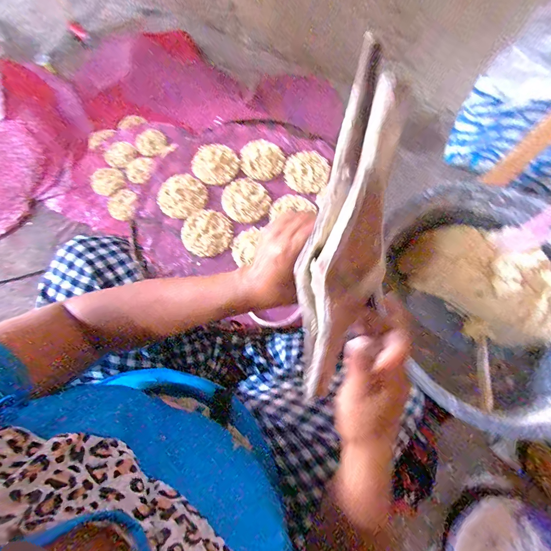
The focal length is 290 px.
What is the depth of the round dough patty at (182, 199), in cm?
48.5
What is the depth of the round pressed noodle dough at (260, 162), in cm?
51.3
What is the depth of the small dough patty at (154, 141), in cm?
77.5
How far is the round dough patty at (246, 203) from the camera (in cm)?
48.7
